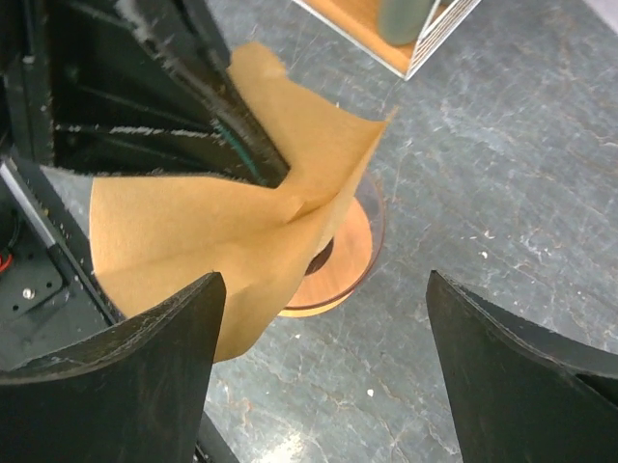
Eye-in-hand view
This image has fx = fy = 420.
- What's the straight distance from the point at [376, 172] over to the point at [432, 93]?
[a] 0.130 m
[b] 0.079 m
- a
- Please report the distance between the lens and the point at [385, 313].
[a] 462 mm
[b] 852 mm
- a
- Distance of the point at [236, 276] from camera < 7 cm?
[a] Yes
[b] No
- b
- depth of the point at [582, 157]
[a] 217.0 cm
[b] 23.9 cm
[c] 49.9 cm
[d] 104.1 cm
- c
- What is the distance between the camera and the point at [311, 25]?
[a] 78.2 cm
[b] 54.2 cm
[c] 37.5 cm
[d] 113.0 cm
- b
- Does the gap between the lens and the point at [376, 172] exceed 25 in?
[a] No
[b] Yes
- a
